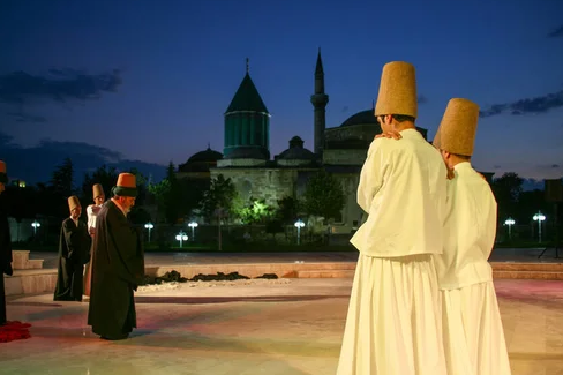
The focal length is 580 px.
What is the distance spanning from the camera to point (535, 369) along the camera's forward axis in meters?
5.33

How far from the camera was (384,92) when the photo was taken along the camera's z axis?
344 centimetres

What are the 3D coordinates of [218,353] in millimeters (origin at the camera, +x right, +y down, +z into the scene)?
(-657, 1736, 5971)

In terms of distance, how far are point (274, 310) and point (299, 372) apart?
399cm

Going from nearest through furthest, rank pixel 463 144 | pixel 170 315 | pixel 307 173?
pixel 463 144
pixel 170 315
pixel 307 173

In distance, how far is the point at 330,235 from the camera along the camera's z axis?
148 ft

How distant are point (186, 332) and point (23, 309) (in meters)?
3.70

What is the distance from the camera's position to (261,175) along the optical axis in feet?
227

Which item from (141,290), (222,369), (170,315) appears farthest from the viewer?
(141,290)

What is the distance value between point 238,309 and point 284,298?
179 cm

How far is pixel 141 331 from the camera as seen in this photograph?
23.9ft

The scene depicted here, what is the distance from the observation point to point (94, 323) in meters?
6.75

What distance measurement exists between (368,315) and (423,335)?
0.32 m

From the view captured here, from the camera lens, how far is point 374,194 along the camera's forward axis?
3.35 m

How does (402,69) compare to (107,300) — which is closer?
(402,69)

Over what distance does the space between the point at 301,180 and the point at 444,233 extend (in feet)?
211

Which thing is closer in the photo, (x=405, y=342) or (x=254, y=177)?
(x=405, y=342)

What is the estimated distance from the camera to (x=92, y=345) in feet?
21.0

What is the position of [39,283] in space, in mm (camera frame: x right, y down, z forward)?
(-5059, 2003, 11926)

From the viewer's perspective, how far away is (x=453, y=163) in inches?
156

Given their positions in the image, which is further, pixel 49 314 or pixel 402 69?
pixel 49 314

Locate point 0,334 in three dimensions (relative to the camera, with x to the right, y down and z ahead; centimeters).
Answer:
(-329, 172, 665)

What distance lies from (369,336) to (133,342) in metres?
4.26
